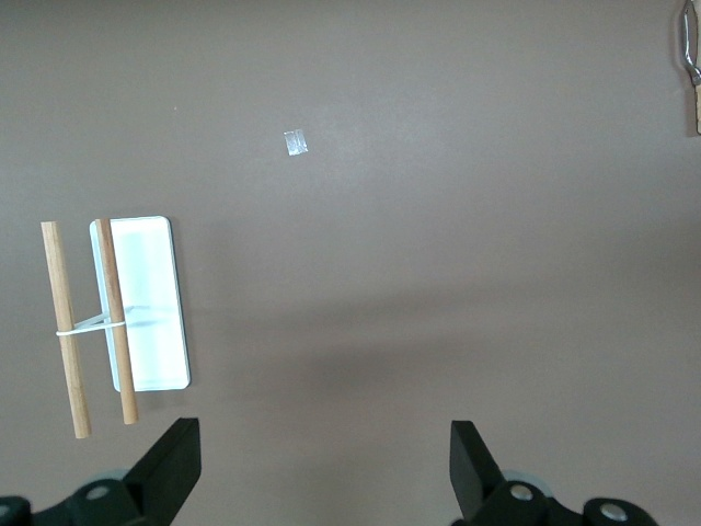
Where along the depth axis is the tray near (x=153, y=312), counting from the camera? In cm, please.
57.6 centimeters.

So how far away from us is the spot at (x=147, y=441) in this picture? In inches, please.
23.9 inches.

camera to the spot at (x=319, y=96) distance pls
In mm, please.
540 millimeters.

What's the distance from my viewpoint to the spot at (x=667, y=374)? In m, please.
0.579 meters.

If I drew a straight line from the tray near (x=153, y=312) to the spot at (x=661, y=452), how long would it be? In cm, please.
73.3 centimeters.

